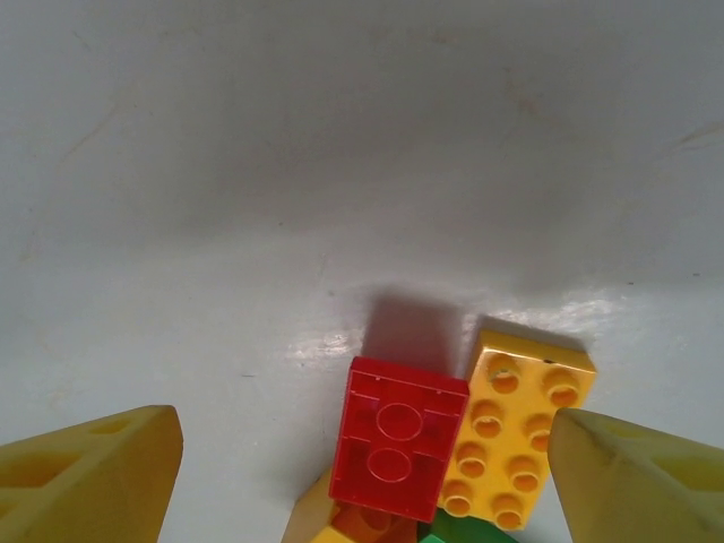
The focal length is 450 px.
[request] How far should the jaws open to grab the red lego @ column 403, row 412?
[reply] 1.2 inches
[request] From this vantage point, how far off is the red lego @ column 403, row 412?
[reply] 4.7 inches
